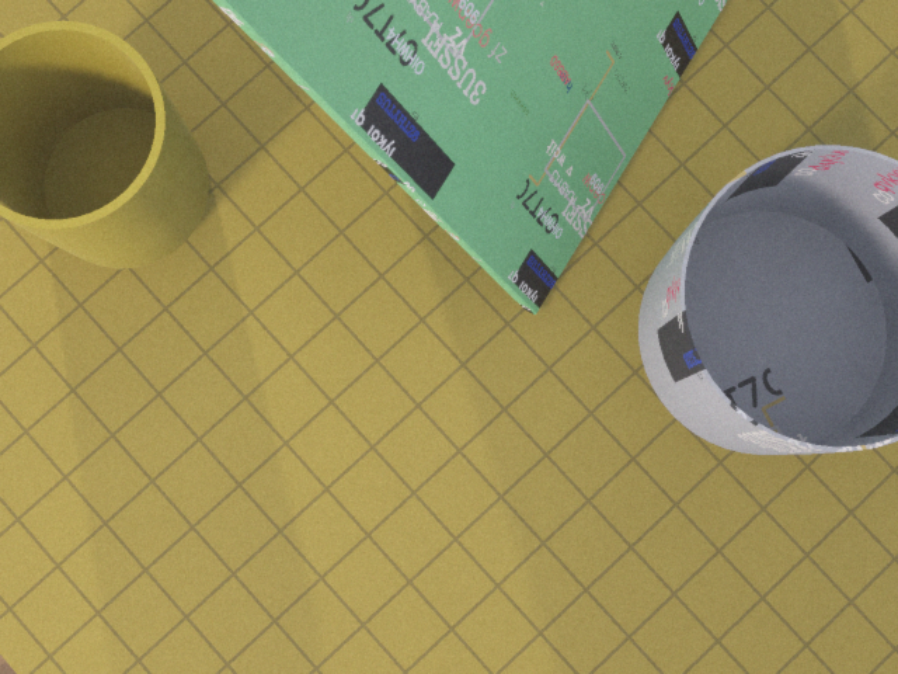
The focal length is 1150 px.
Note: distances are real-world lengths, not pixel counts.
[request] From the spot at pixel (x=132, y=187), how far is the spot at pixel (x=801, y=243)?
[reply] Approximately 20cm
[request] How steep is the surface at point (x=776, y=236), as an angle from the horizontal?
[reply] Approximately 0 degrees
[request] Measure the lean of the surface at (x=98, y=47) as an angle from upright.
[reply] Approximately 0 degrees
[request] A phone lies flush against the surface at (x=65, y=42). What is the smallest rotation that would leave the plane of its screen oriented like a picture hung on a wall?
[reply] Approximately 0 degrees
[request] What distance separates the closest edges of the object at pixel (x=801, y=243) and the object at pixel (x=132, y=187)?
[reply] Approximately 13cm
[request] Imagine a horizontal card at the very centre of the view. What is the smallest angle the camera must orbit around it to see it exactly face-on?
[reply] Approximately 7 degrees
